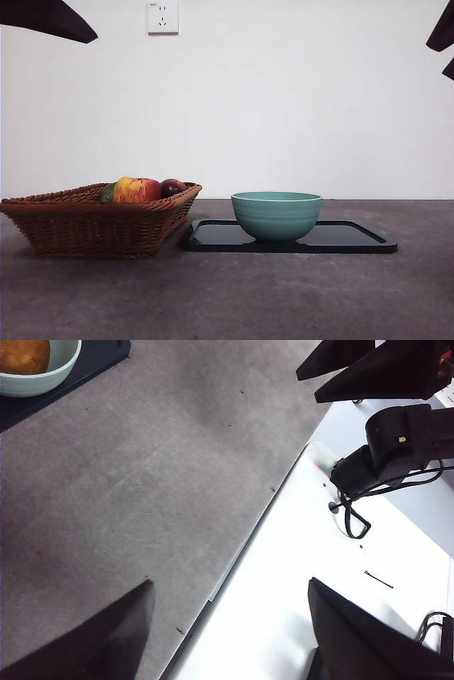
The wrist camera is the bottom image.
the bowl at (43, 375) from fingertips, gripper axes (millimeters): left by 167, then up by 83, then forward by 203
